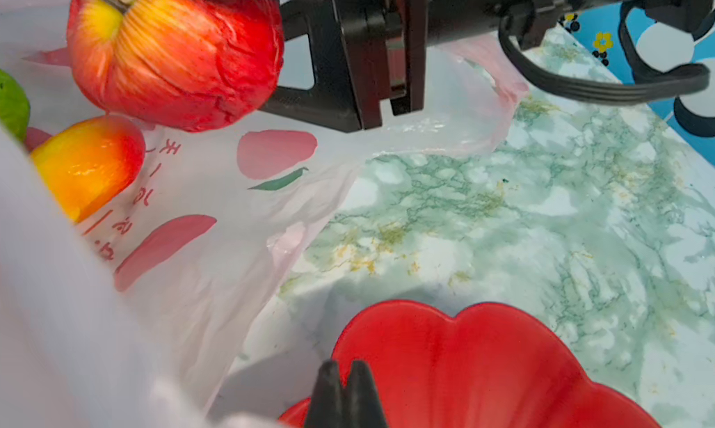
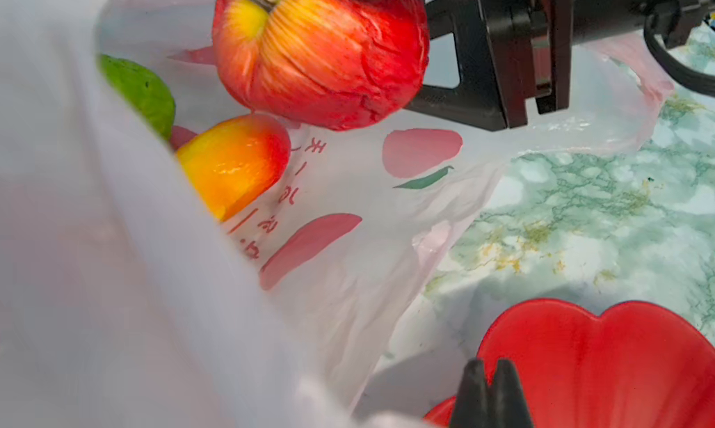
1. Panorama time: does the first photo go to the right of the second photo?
Yes.
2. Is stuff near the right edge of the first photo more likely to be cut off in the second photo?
Yes.
